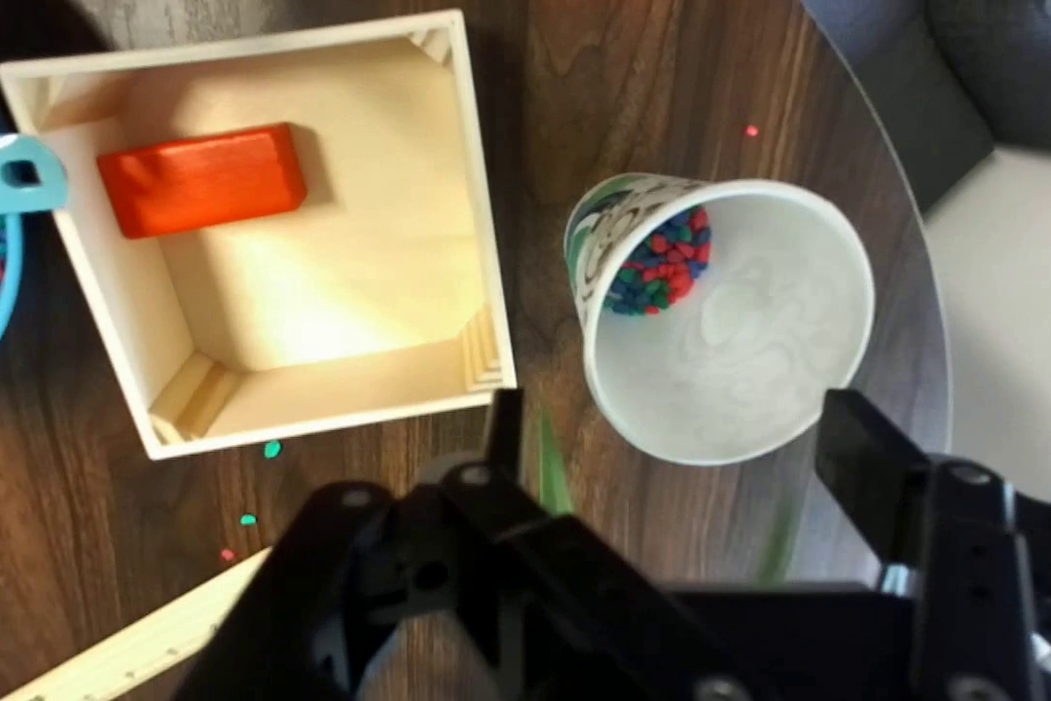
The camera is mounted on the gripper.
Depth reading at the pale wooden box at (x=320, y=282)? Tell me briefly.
Around 29.9 centimeters.
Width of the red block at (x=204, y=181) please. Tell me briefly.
I'd estimate 3.0 centimeters.
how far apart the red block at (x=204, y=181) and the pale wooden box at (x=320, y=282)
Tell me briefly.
It comes to 6.4 centimeters.
